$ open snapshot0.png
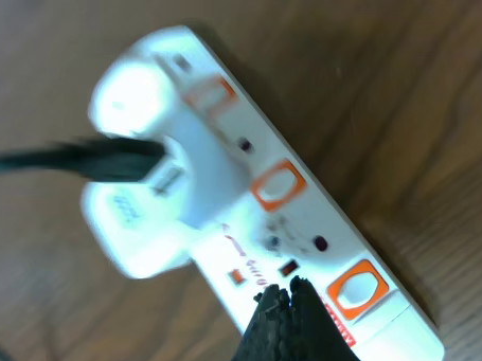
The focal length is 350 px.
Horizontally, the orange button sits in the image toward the right.
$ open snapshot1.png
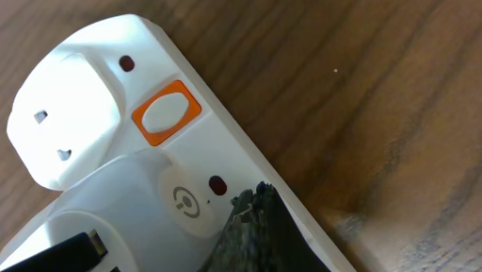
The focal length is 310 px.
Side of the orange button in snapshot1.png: left.
